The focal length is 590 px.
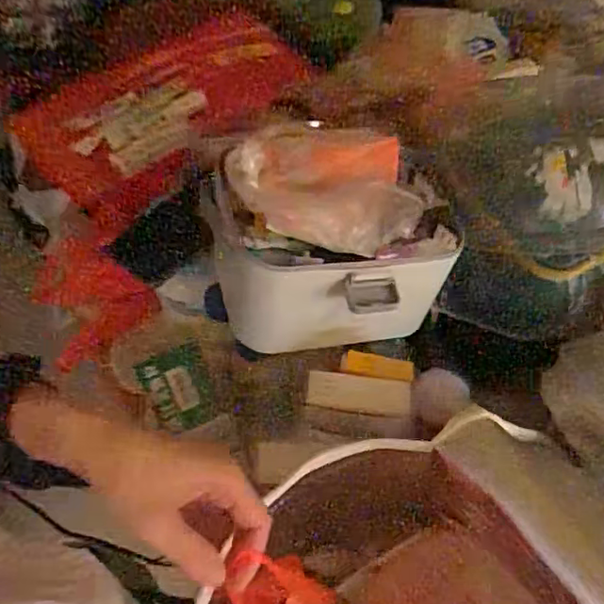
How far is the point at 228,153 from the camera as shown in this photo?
492mm

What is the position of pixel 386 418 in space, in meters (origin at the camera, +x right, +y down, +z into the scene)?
(0.085, 0.117, 0.569)

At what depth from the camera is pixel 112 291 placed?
1.914ft

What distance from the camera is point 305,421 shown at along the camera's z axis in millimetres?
573

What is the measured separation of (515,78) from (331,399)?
317 mm

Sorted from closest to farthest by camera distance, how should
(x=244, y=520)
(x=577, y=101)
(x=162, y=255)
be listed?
(x=244, y=520) → (x=577, y=101) → (x=162, y=255)

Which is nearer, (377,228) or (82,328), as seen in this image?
(377,228)

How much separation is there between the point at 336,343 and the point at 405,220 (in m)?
0.145

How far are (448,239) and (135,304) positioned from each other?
0.985 feet

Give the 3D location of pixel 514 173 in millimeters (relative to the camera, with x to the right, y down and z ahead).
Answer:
(190, -111, 528)

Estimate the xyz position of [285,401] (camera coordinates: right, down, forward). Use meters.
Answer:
(-0.016, 0.101, 0.580)

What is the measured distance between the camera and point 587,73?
1.512 ft

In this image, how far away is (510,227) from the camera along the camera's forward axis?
0.555 metres

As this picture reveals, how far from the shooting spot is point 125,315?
58.6 centimetres

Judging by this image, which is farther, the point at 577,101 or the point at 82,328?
the point at 82,328

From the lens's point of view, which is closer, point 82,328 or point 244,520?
point 244,520

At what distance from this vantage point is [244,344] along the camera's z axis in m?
0.582

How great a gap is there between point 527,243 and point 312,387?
248 millimetres

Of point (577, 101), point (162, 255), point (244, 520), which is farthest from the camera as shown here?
point (162, 255)

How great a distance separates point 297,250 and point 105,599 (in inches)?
12.03

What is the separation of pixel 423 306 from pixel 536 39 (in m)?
0.239

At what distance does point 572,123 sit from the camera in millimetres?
494

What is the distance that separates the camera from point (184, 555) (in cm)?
32.8
